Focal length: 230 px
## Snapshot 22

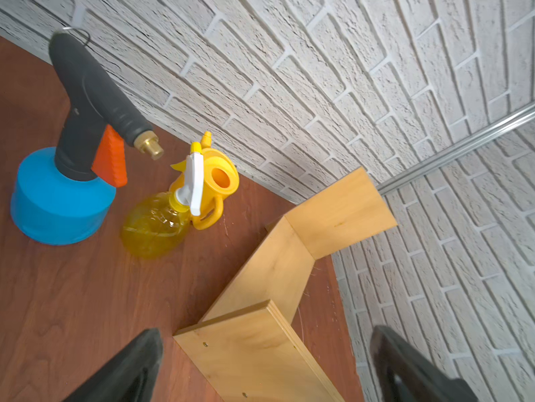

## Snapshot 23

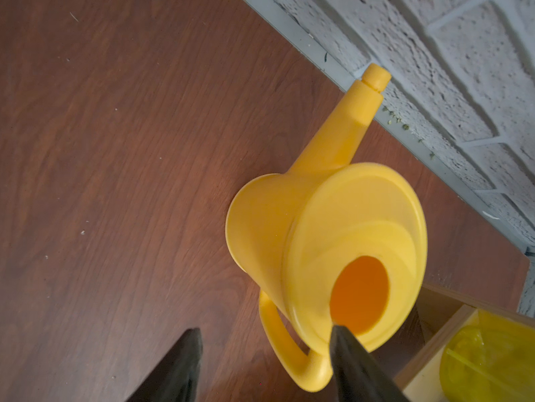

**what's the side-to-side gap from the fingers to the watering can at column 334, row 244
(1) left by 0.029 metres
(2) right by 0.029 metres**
2

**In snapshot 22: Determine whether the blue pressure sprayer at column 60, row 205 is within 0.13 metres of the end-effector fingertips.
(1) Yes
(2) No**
2

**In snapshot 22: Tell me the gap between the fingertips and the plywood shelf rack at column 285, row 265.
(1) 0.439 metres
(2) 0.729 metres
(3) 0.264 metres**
1

